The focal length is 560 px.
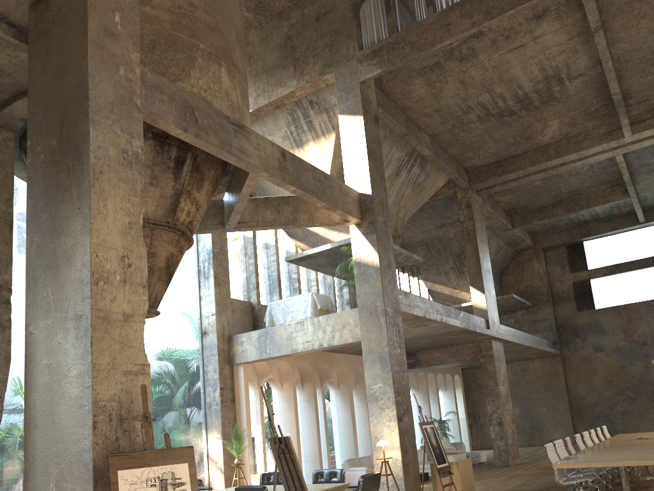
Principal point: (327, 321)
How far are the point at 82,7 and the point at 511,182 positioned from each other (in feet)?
49.7

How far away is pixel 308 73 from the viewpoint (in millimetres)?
12876

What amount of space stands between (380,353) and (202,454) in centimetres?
4532

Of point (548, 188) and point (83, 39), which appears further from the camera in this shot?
point (548, 188)

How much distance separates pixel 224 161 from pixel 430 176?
372 inches

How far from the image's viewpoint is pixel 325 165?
14053 mm

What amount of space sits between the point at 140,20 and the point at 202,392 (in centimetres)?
4233

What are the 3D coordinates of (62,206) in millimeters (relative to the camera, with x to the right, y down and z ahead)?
(-2545, -1101, 5395)

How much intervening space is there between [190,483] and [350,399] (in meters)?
13.0

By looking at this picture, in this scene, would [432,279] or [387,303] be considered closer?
[387,303]

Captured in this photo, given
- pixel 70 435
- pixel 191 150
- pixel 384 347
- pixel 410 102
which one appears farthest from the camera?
pixel 410 102

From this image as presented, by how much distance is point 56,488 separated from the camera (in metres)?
4.96

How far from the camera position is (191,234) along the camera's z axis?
30.9 feet

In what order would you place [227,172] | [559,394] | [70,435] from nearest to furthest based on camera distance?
[70,435] < [227,172] < [559,394]

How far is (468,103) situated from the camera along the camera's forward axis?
46.9 feet

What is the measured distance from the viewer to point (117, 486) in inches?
177

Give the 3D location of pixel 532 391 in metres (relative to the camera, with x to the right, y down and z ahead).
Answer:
(9.24, 3.14, 25.18)

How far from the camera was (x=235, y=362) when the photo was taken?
1369 centimetres

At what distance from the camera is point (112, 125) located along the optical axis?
18.1 feet

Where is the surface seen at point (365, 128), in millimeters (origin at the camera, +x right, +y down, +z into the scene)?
(802, -4064, 11852)

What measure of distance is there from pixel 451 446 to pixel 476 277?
28.2 meters

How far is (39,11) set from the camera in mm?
6067

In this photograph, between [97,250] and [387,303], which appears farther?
[387,303]
